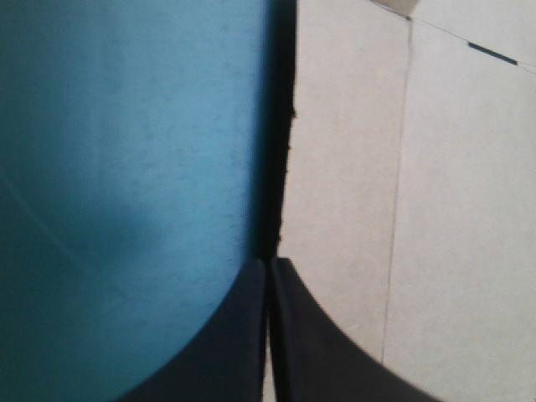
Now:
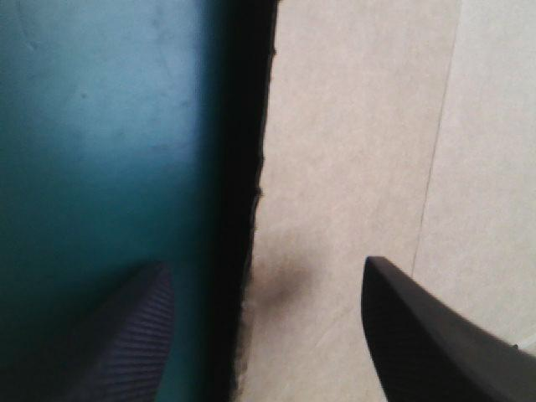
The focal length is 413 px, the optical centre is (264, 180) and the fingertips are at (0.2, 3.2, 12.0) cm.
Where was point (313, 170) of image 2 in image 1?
[310, 231]
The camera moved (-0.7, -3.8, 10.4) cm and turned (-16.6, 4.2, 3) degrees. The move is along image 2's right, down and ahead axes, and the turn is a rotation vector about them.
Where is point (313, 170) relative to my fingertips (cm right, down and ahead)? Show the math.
Match in image 1: (310, 231)
Lens distortion: small
With the camera's turn undone = (310, 231) rotated by (16.6, -4.2, -3) degrees = (279, 109)
Parallax in y = 109 - 170 = -61 px
Pixels from centre = 109 - 180 = -71 px
Depth = (focal length * move down - pixels from centre * move ahead) / parallax = (413 * (-3.8) - (-71) * 10.4) / (-61) = (-1569.4 - (-738.4)) / (-61) = -831 / (-61) = 13.6 cm
Right of the camera = (x - centre x) * depth / focal length = (313 - 264) * 13.6 / 413 = 1.6 cm
Down from the camera = (y - centre y) * depth / focal length = (170 - 180) * 13.6 / 413 = -0.3 cm
From the fingertips = (right, down, depth) - fingertips = (1.6, -0.3, 13.6) - (0.2, 3.2, 12.0) = (1.4, -3.5, 1.6) cm
If I closed now, would that point be between the fingertips? no
